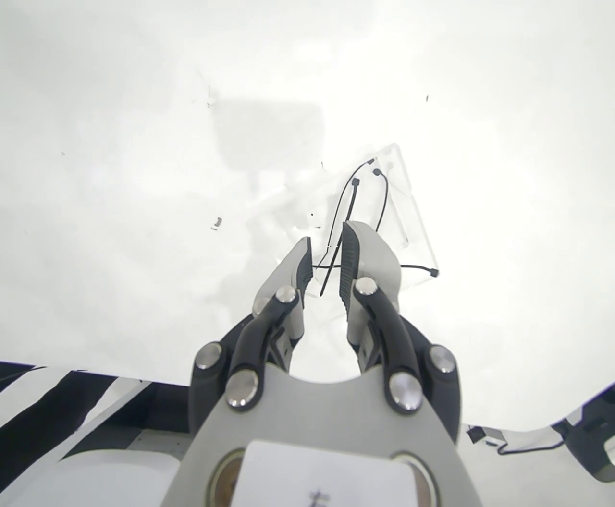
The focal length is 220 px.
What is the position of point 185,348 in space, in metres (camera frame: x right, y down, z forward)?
(-0.138, 0.109, 0.210)

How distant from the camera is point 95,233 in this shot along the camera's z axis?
158mm

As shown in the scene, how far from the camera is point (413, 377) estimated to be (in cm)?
6.1

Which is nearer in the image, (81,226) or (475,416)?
(81,226)

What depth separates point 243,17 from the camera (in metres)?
0.116

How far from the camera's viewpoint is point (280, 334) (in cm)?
7.7

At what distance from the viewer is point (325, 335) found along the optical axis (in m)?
0.214

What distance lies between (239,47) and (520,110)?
0.589ft

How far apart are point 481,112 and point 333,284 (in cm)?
16.4

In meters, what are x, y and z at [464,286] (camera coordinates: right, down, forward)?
(0.130, 0.046, 0.199)

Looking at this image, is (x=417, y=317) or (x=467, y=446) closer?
(x=417, y=317)

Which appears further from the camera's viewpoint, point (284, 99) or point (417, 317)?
point (417, 317)

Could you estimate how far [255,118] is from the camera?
0.135m

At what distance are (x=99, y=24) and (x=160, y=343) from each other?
238 millimetres

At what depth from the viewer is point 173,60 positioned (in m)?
0.122

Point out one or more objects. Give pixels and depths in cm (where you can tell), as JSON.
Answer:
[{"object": "clear plastic sheet", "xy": [413, 216]}, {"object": "black zip tie", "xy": [357, 181]}, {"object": "white table", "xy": [119, 192], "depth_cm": 14.8}]

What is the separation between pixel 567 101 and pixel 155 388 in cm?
67.7

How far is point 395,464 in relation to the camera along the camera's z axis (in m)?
0.044
